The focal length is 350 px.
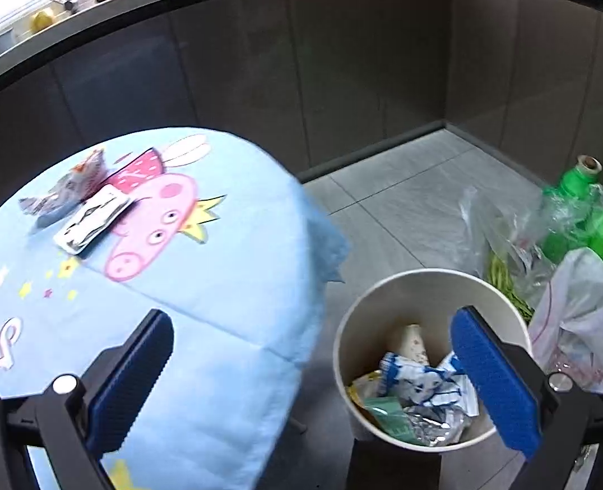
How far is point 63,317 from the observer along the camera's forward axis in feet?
0.85

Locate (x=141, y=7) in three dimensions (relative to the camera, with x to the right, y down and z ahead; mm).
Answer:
(-418, -588, 652)

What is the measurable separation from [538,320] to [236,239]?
0.68m

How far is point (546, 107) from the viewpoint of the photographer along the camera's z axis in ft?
2.90

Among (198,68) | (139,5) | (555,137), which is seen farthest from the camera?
(555,137)

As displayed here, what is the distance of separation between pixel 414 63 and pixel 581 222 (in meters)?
0.87

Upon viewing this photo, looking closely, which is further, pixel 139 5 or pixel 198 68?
pixel 198 68

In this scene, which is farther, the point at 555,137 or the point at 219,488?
the point at 555,137

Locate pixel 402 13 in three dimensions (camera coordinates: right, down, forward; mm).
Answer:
(350, -801, 970)

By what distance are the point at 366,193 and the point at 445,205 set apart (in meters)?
0.28

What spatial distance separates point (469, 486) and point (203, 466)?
0.67 meters

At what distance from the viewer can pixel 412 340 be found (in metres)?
0.40

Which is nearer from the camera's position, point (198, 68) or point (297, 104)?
point (198, 68)

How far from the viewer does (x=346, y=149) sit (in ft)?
4.14

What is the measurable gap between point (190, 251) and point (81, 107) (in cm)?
75.8

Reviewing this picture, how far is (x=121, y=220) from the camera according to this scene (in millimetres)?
342

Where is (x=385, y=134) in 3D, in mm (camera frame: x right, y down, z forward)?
(337, -439, 1299)

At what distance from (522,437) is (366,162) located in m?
1.33

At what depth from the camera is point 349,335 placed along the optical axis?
34.8 centimetres

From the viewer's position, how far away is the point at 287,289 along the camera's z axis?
0.825ft

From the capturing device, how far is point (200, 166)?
0.39 meters

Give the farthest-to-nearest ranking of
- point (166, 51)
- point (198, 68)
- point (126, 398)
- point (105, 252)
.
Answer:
point (198, 68), point (166, 51), point (105, 252), point (126, 398)

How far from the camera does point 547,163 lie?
3.257ft
